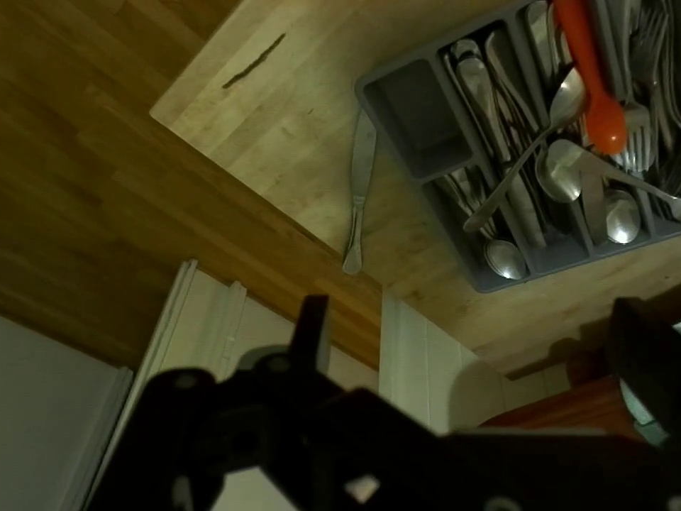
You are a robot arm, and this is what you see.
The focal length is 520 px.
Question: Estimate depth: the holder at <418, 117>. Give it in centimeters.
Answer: 49.4

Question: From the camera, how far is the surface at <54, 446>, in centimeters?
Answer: 229.8

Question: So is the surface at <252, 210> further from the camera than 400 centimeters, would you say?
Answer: No

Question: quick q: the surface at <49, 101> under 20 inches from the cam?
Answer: No

